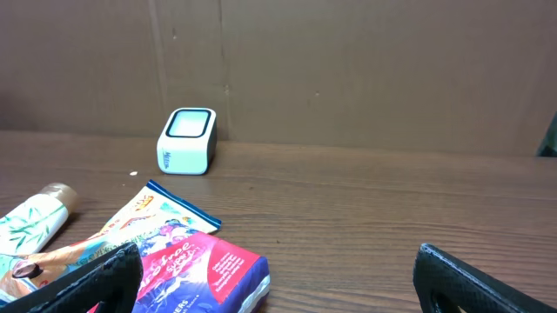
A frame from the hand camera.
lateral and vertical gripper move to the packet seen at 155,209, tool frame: left 15.2 cm; down 13.5 cm
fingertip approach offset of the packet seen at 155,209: 21.8 cm
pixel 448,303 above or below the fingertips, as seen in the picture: below
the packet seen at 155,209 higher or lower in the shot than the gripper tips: higher
